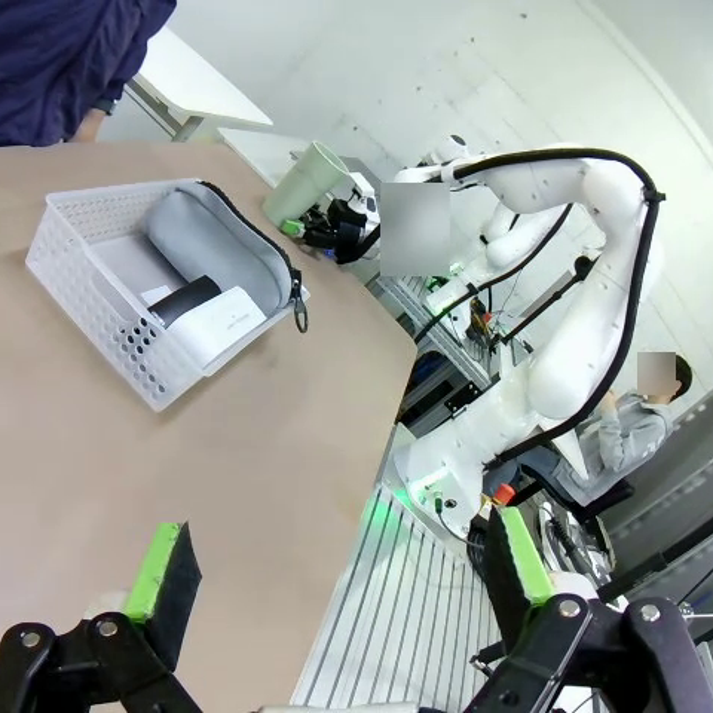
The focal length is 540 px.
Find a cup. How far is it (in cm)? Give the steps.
Location: (320, 170)
Opposite edges: (269, 219), (333, 155)
Apparent size = √((333 - 269)² + (219 - 155)²) = 91 px
Actual size ≈ 16.7 cm
Depth = focal length × actual size / apparent size = 540 × 16.7 / 91 = 99.1 cm
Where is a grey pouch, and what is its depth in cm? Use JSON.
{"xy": [195, 226], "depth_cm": 61.1}
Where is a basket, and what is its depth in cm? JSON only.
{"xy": [92, 256], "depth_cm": 41.7}
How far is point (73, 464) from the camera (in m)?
0.373
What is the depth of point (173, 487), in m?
0.429
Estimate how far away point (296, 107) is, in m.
2.903
